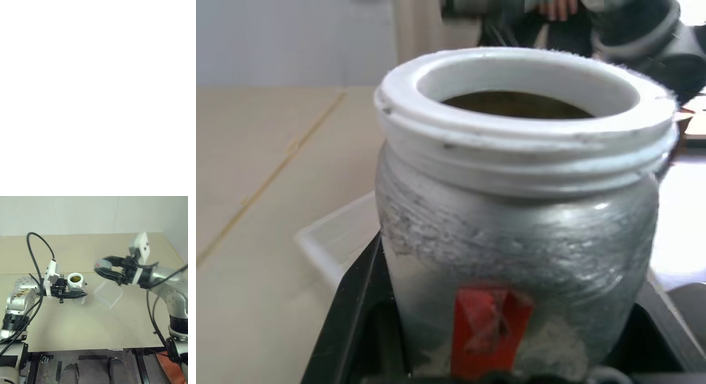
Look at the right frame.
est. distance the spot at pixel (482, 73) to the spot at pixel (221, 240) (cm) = 32.0
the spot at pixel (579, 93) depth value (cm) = 6.2
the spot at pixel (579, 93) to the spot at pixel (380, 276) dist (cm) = 5.5
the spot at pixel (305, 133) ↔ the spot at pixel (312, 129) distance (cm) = 1.4
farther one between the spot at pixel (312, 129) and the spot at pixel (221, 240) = spot at pixel (312, 129)
